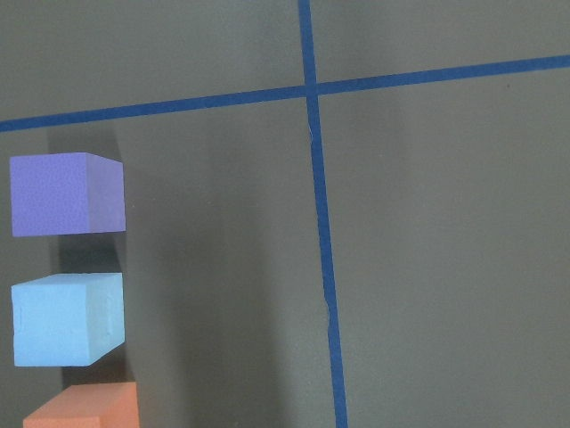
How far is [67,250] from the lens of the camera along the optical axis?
369 mm

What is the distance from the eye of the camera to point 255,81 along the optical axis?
358mm

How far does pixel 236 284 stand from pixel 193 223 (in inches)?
2.59

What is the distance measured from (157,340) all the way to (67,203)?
141mm

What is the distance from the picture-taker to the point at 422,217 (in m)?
0.35

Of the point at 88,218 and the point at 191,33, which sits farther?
the point at 191,33

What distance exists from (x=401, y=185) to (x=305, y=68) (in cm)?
13.1

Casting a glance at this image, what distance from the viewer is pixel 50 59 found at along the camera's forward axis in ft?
1.22

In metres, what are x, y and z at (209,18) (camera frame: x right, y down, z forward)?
(-0.066, -0.171, 0.361)

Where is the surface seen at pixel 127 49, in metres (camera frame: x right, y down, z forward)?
(-0.140, -0.145, 0.366)

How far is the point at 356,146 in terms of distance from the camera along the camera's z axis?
1.155 feet

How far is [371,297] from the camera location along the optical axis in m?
0.35

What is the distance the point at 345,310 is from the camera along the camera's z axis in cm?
35.2

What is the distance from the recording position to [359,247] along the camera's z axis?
352mm

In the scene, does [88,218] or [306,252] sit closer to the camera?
[88,218]

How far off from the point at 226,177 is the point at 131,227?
0.10 m

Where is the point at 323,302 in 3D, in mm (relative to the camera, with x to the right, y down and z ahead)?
(33, 78, 353)

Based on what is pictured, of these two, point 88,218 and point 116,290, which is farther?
point 116,290

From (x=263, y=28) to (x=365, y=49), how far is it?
9.0 cm

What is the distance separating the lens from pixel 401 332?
34.9 centimetres
